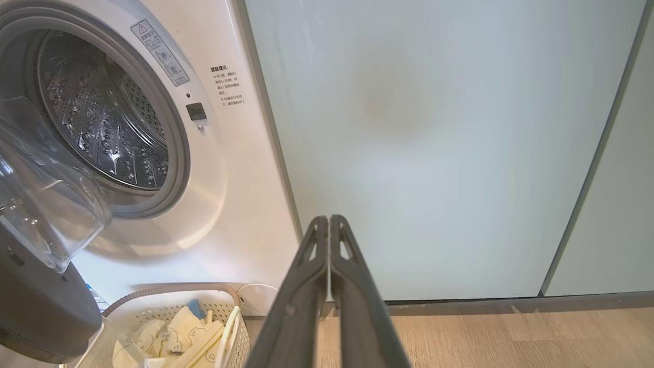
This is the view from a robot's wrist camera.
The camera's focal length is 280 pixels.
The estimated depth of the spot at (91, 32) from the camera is 32.8 cm.
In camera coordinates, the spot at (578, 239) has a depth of 42.3 cm.
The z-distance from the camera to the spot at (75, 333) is 25.3 cm.
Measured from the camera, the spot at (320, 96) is 33.4 cm away.
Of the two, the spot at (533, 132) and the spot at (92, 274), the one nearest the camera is the spot at (533, 132).
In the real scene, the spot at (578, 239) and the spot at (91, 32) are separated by 75.0 cm, point to point.
